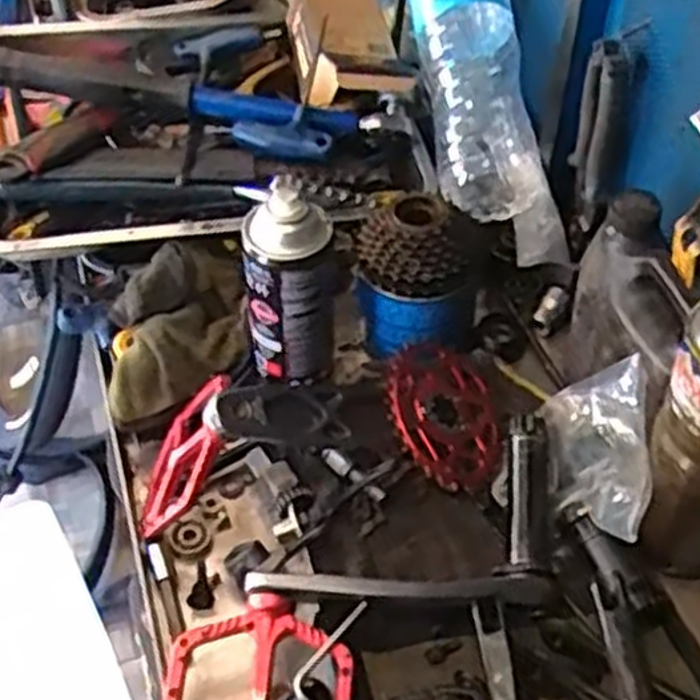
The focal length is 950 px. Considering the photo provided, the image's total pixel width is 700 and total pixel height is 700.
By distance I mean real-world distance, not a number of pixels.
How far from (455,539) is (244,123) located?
0.405 metres

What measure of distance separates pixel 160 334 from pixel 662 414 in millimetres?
385

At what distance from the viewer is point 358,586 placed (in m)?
0.605

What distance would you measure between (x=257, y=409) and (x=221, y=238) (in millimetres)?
223

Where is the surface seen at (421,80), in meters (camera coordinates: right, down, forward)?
(0.064, -0.240, 0.856)

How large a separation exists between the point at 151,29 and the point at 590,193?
0.486 meters

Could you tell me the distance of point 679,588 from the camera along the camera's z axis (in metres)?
0.658

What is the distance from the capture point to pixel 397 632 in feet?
2.089

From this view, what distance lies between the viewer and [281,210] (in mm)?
663

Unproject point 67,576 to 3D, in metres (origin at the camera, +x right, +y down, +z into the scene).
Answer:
(-0.462, 0.373, 1.578)

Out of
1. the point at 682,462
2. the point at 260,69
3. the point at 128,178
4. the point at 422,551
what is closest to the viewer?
the point at 682,462

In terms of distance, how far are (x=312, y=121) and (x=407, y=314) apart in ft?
0.700

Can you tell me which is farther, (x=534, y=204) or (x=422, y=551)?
(x=534, y=204)

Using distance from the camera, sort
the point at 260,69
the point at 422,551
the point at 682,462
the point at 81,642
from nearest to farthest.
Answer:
the point at 682,462 → the point at 422,551 → the point at 260,69 → the point at 81,642

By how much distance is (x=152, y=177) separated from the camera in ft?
2.654

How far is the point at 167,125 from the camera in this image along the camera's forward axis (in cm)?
86.3

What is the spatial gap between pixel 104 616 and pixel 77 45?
0.955 m

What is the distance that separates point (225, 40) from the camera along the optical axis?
3.127ft

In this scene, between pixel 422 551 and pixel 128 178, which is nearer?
pixel 422 551

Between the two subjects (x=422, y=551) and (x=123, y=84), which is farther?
(x=123, y=84)

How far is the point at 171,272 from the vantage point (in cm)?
75.0

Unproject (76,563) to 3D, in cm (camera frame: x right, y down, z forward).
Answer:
(-44.3, 34.8, 156.4)

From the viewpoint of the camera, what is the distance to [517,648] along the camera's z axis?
0.606 m
